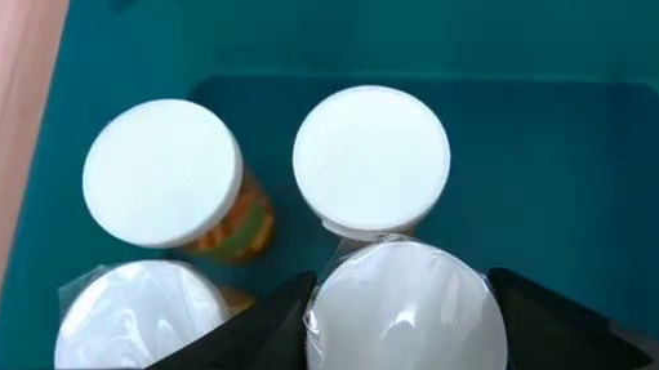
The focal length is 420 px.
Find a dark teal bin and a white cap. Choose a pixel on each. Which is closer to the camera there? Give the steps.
Dark teal bin: at (592, 80), depth ≈ 20.4 cm
White cap: at (165, 164), depth ≈ 12.2 cm
Comparison: 12.2 < 20.4
Closer to the camera: white cap
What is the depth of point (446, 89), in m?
0.205
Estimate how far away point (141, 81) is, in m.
0.169
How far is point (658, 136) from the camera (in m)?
0.197
